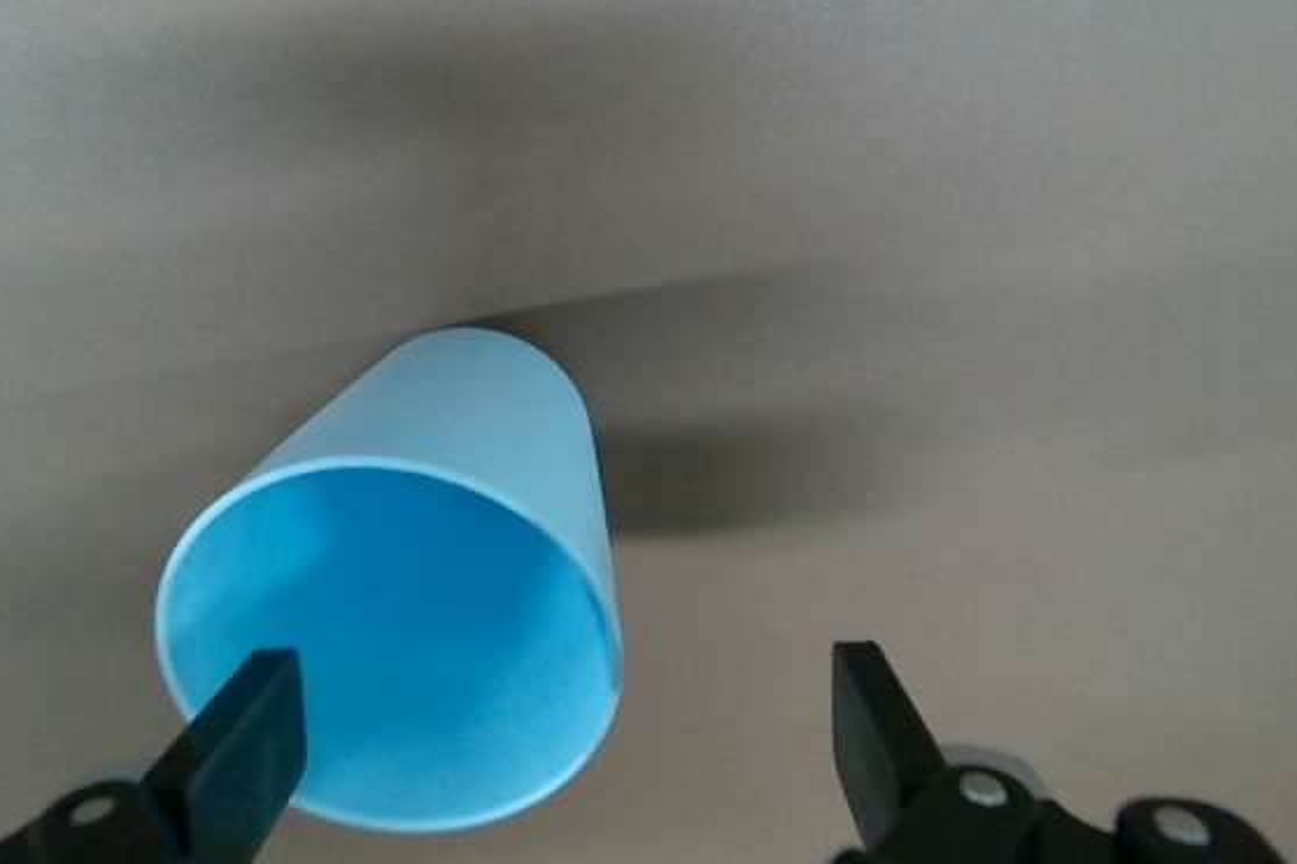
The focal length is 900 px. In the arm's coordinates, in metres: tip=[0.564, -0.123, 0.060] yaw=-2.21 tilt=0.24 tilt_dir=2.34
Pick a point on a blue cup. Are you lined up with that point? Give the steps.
Blue cup: pixel (462, 660)
Going straight down, the gripper lands at: (575, 619)
Offset right in the image ≈ -0.026 m
Offset up in the image ≈ -0.019 m
Image right, in the arm's axes = (cos(yaw), sin(yaw)) = (cos(-2.21), sin(-2.21)) = (-0.597, -0.803)
Image up, in the arm's axes = (-sin(yaw), cos(yaw)) = (0.803, -0.597)
Move = offset right · image right + offset up · image up = -0.026 · (-0.597, -0.803) + (-0.019) · (0.803, -0.597) = (0.000, 0.032) m
New position = tip + move = (0.564, -0.123) + (0.000, 0.032) = (0.564, -0.091) m
Length of the move = √(0.000² + 0.032²) = 0.032 m
Lined up (within 0.02 m)? 0.032 ≥ 0.02, so no
